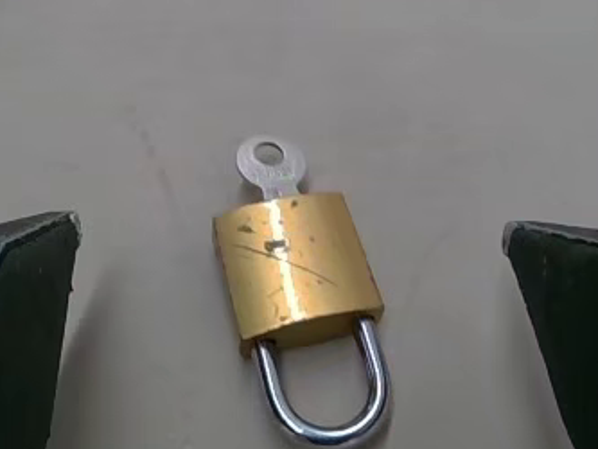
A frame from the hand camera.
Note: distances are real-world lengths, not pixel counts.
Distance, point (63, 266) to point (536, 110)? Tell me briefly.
The distance separating point (63, 266) and point (536, 110) is roughly 3.6in.

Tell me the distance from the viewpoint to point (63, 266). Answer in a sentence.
Relative to the camera, point (63, 266) sits at a depth of 3.9in.

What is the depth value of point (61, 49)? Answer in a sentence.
Seen from the camera, point (61, 49) lies at a depth of 5.4in.

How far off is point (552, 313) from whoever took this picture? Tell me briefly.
The range from the camera to point (552, 313) is 3.7in.

